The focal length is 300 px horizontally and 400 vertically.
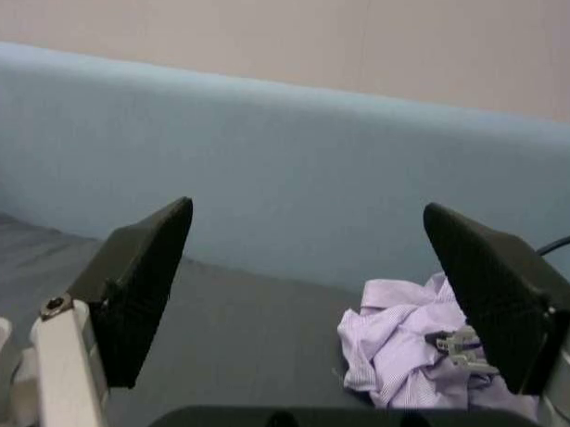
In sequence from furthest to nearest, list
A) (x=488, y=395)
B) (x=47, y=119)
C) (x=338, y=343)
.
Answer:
1. (x=47, y=119)
2. (x=338, y=343)
3. (x=488, y=395)

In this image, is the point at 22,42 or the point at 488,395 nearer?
the point at 488,395

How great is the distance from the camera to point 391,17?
0.69 meters

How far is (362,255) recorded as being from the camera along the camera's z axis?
77.8cm

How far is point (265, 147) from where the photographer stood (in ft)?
2.45

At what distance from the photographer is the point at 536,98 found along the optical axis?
70.3 cm

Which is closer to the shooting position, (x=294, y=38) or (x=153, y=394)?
(x=153, y=394)

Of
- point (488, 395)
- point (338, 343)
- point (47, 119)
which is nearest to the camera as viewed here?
point (488, 395)

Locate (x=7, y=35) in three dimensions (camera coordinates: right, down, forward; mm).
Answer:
(-793, -382, 846)

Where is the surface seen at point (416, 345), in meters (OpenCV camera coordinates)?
(0.190, 0.142, 0.432)

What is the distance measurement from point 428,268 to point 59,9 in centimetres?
110.9

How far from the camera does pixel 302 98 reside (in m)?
0.72

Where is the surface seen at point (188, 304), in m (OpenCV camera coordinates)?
(-0.201, 0.142, 0.623)

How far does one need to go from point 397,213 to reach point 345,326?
1.069 ft

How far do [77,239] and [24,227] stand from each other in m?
0.16

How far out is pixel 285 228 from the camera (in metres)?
0.79

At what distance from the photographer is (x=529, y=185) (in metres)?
0.68

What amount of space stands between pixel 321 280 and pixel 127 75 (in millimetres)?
634

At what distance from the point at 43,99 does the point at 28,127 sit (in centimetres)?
8.7

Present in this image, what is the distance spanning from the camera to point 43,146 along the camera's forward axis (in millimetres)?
824

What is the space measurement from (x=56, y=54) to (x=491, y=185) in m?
1.11

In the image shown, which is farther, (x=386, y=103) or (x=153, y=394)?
(x=386, y=103)

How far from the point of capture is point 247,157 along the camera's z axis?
0.76 metres
